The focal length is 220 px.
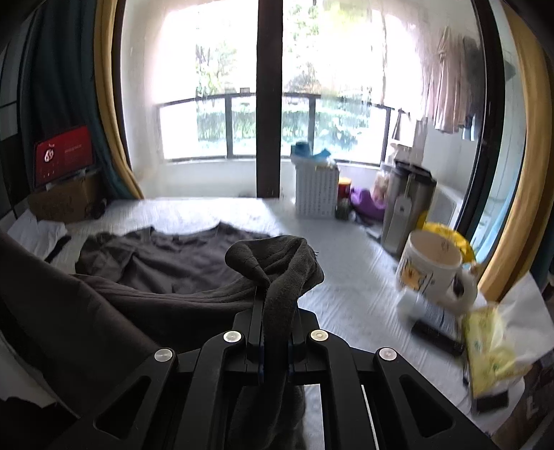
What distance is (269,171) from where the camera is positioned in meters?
0.610

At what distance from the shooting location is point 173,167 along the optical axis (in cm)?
187.5

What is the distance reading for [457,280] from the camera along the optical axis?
0.279 m

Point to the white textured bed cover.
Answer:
[350, 278]

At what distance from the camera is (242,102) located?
1739 millimetres

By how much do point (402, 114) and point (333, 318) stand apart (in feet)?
7.373

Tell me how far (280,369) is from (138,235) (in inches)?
17.96

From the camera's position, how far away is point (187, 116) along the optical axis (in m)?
1.757

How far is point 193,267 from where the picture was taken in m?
0.345

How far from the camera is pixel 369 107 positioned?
1717 mm

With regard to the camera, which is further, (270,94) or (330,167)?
(270,94)

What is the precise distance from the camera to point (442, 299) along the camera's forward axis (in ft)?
0.803

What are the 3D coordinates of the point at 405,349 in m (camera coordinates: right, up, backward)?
(0.162, -0.152, -0.208)

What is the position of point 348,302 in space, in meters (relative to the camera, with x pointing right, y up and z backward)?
(0.102, -0.108, -0.286)

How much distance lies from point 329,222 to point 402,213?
187mm

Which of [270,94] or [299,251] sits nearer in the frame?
[299,251]

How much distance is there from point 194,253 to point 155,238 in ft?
0.373

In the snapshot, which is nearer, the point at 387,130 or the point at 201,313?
the point at 201,313
